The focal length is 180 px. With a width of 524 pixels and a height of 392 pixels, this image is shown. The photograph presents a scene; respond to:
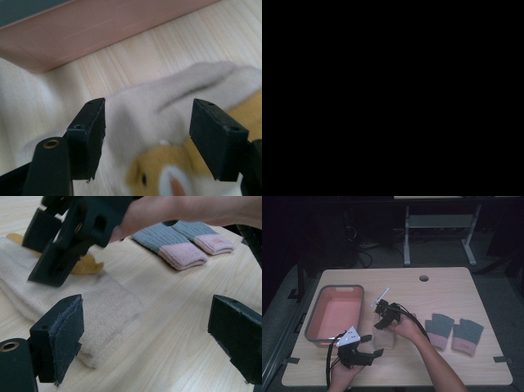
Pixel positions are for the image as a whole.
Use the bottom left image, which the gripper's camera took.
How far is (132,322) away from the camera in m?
0.20

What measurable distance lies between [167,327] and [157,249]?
144 millimetres

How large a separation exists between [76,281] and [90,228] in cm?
9.4

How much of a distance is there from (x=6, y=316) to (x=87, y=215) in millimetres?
139

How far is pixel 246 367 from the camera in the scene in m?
0.07

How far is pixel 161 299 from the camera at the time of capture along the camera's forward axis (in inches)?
9.29

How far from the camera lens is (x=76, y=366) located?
15.8 centimetres

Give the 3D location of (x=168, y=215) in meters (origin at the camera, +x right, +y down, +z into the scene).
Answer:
(0.028, -0.060, 0.135)

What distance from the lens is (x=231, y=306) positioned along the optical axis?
0.08 metres

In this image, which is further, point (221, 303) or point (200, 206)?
point (200, 206)

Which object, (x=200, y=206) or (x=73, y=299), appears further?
(x=200, y=206)

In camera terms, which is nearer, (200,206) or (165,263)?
(200,206)

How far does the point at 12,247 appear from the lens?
201 millimetres

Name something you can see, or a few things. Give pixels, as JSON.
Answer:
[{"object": "cream glove", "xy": [59, 297]}]

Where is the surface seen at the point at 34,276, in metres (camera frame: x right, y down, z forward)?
(-0.074, -0.014, 0.135)

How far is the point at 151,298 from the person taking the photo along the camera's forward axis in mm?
234

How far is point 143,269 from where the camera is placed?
0.27 meters

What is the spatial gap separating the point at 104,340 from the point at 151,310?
79mm
